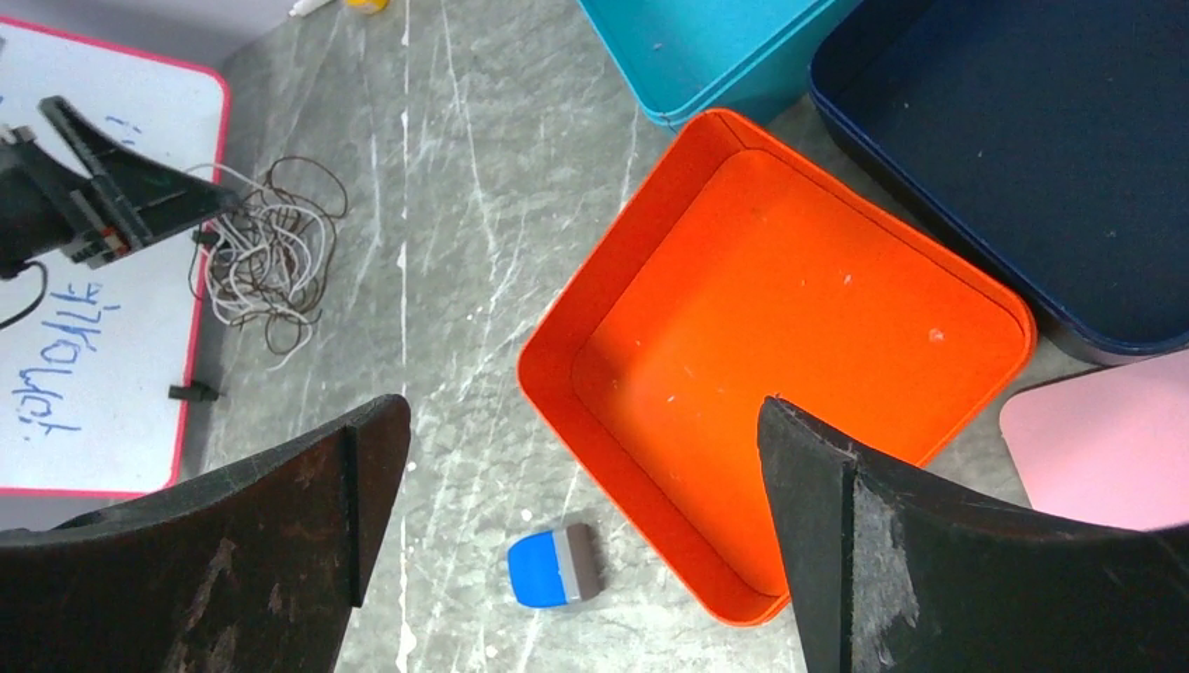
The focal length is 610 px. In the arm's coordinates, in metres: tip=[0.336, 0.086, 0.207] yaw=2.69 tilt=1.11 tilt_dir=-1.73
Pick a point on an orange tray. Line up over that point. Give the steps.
Orange tray: pixel (757, 288)
Where the gripper would land: (789, 421)
Gap right in the picture ~ -0.013 m
Gap up in the picture ~ 0.072 m
Picture right, in the arm's axes = (cos(yaw), sin(yaw)) = (cos(2.69), sin(2.69)) = (-0.900, 0.436)
Picture up, in the arm's axes = (-sin(yaw), cos(yaw)) = (-0.436, -0.900)
Move = gap right * picture right + gap up * picture up = -0.013 * (-0.900, 0.436) + 0.072 * (-0.436, -0.900) = (-0.020, -0.070) m
Goal = tip + move = (0.336, 0.086) + (-0.020, -0.070) = (0.316, 0.016) m
Length of the move = sqrt((-0.020)**2 + (-0.070)**2) = 0.073 m
Lined up before the move (within 0.02 m)? 0.073 >= 0.02, so no
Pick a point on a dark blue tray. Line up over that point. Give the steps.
Dark blue tray: pixel (1004, 104)
Where the gripper would land: (789, 421)
Gap right in the picture ~ 0.109 m
Gap up in the picture ~ 0.145 m
Picture right, in the arm's axes = (cos(yaw), sin(yaw)) = (cos(2.69), sin(2.69)) = (-0.900, 0.436)
Picture up, in the arm's axes = (-sin(yaw), cos(yaw)) = (-0.436, -0.900)
Move = gap right * picture right + gap up * picture up = 0.109 * (-0.900, 0.436) + 0.145 * (-0.436, -0.900) = (-0.161, -0.083) m
Goal = tip + move = (0.336, 0.086) + (-0.161, -0.083) = (0.175, 0.003) m
Length of the move = sqrt((-0.161)**2 + (-0.083)**2) = 0.181 m
Lined up before the move (within 0.02 m)? 0.181 >= 0.02, so no
